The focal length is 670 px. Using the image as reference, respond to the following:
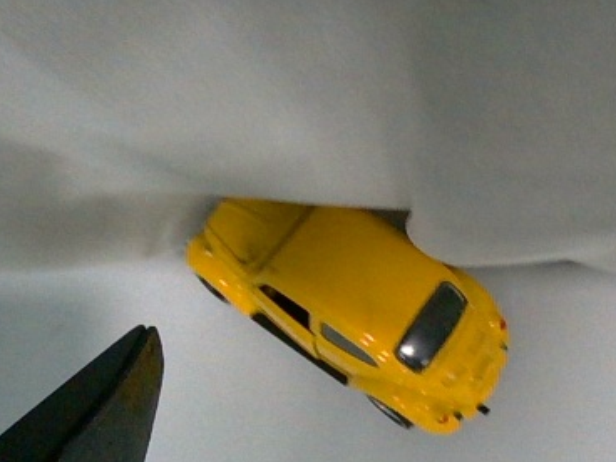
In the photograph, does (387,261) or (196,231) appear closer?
(387,261)

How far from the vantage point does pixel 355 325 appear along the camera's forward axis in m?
0.175

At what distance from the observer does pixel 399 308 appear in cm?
17.6

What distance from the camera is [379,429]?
209 mm

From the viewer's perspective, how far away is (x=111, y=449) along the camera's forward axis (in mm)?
89

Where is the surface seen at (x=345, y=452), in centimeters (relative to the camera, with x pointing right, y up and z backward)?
(1.2, -6.8, -20.9)

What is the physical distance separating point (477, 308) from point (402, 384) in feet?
0.100

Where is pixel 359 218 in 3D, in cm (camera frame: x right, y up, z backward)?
(1.4, 0.4, -18.5)

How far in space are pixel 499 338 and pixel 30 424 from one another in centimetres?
14.2

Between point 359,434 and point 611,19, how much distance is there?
16.0 centimetres

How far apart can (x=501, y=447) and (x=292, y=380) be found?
67 mm

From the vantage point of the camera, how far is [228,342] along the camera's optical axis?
0.723 feet

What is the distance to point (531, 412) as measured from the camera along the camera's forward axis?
0.662ft

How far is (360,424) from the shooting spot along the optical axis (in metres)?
0.210

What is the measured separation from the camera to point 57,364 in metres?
0.227

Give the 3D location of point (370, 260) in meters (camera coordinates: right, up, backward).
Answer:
(0.017, -0.008, -0.180)

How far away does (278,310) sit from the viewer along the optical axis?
0.633 ft

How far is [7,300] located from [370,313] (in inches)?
5.19

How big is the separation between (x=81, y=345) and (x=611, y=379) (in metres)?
0.169
